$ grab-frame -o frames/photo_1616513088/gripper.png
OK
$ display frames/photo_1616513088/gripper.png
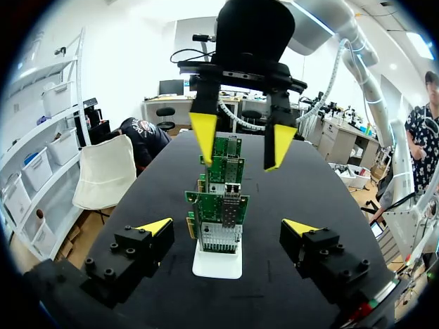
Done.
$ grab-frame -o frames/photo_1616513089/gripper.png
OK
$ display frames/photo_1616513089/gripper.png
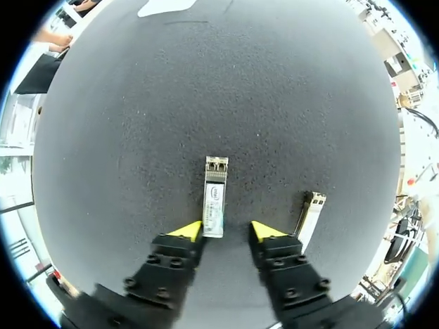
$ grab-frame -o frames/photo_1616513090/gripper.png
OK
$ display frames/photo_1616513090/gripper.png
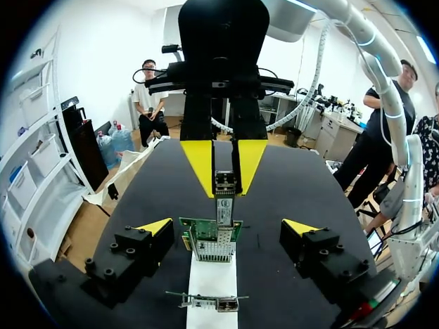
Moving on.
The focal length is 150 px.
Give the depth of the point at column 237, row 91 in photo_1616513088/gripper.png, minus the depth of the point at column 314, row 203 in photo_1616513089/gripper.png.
2.49 m.

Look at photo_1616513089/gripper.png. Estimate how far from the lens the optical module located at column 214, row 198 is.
0.09 m.

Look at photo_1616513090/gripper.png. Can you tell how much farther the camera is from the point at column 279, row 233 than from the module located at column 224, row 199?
0.18 m.

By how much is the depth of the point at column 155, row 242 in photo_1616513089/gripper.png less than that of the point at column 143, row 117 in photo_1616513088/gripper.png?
2.43 m.

